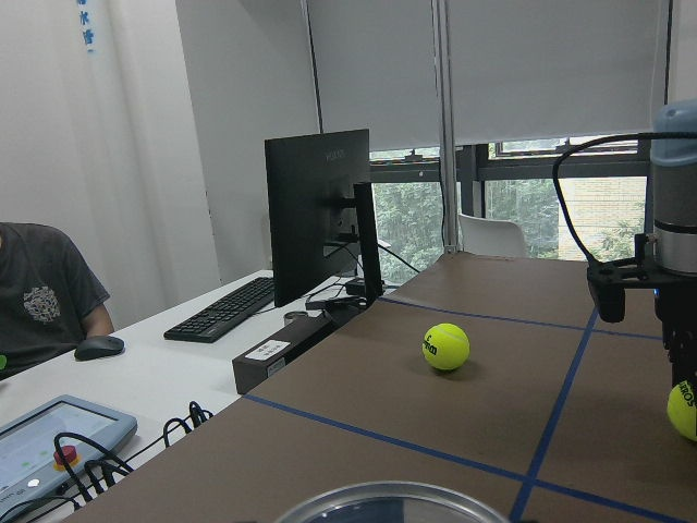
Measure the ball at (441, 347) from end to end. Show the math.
True span ≈ 6.7 cm
Endpoints: (423, 347), (469, 347)
Span in the image = 469 - 423 = 46 px
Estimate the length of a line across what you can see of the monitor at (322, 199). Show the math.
True span ≈ 31.5 cm
Endpoints: (318, 134), (327, 278)
Span in the image = √((327 - 318)² + (278 - 134)²) = 144 px
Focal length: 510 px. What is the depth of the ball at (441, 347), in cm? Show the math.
Distance = focal length · true span / span in the image = 510 · 6.7 / 46 = 74.3 cm
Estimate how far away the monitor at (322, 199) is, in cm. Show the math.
Distance = focal length · true span / span in the image = 510 · 31.5 / 144 = 111.6 cm
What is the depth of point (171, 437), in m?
0.756
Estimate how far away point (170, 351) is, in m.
1.147
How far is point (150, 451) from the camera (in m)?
0.765
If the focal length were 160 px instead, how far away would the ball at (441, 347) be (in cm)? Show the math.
Distance = focal length · true span / span in the image = 160 · 6.7 / 46 = 23.3 cm
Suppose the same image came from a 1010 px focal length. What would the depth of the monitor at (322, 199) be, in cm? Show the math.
Distance = focal length · true span / span in the image = 1010 · 31.5 / 144 = 220.9 cm
